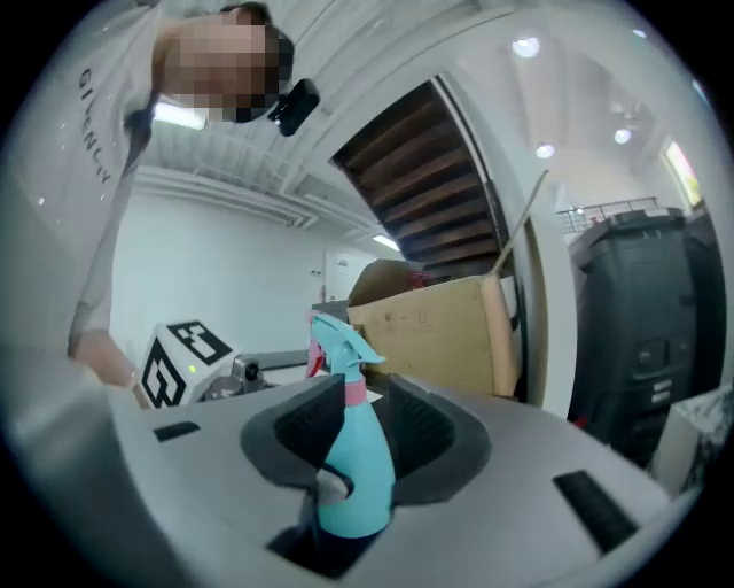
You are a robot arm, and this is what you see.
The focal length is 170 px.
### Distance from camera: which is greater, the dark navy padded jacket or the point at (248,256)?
This image doesn't seem to have a dark navy padded jacket in it.

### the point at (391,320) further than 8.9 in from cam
Yes

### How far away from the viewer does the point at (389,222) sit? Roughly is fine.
About 83 in

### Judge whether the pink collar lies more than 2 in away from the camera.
Yes

